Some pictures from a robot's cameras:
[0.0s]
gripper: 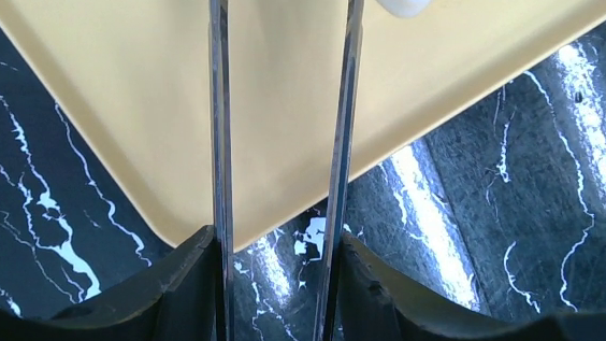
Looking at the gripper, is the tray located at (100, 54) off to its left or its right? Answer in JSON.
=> {"answer": "left"}
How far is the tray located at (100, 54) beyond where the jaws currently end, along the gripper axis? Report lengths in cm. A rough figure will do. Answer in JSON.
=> {"answer_cm": 9}
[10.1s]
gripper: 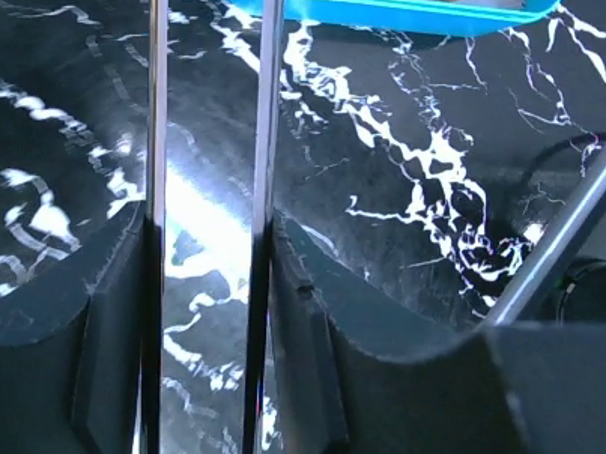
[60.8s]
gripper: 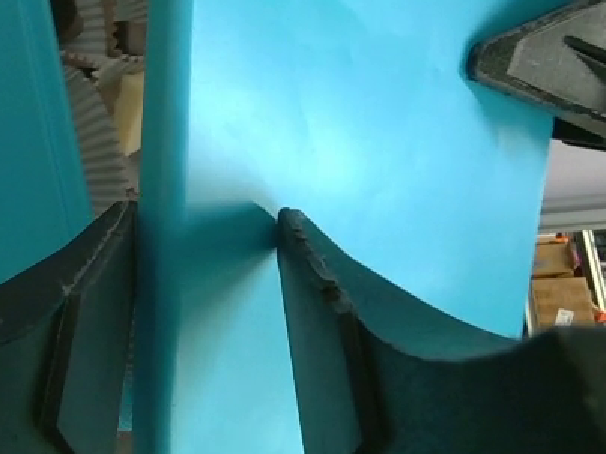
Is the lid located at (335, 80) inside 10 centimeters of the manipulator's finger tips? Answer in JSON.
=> {"answer": true}
